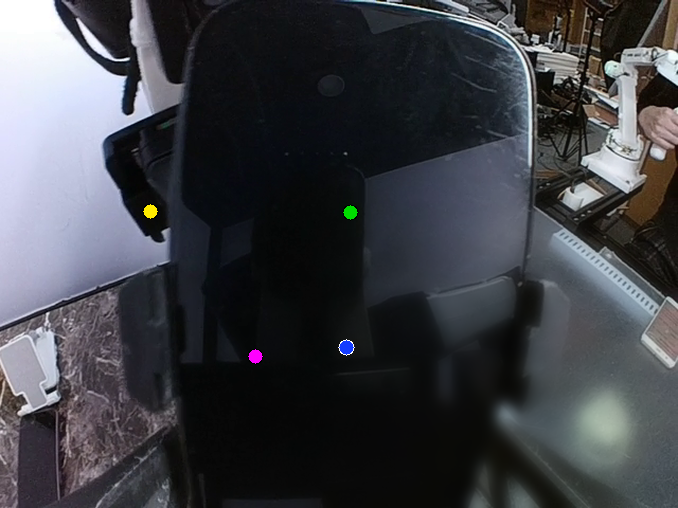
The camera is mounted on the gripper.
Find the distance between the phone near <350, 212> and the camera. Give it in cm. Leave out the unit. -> 6.7
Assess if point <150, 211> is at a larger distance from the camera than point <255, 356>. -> yep
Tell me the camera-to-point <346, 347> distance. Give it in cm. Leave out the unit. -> 7.0
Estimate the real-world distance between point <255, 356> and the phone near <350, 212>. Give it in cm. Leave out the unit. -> 3.3
